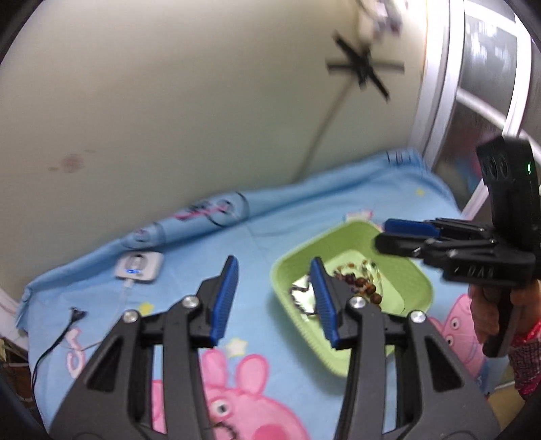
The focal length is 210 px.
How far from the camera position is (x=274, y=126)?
308 mm

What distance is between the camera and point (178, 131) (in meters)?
0.25

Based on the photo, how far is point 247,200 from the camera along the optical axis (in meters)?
0.34

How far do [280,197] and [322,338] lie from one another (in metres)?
0.23

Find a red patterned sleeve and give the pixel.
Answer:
[527, 359]

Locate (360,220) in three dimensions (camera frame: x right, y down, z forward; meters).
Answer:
(0.127, 0.008, 0.284)

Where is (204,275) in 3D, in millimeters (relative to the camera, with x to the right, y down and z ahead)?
(-102, 90, 293)

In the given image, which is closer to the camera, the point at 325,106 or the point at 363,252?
the point at 363,252

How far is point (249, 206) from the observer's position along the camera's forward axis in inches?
13.47

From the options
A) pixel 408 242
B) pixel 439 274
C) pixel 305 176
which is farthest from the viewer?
pixel 305 176

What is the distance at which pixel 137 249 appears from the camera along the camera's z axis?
30.6 cm

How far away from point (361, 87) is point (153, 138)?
36.7 centimetres

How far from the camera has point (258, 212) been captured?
35.0 cm

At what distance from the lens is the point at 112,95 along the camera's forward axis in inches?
6.67

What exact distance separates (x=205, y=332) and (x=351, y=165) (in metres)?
0.43

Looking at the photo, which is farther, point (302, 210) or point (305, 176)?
point (305, 176)

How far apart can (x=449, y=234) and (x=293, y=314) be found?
18.4cm

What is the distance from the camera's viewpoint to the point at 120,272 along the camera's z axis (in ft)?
0.92
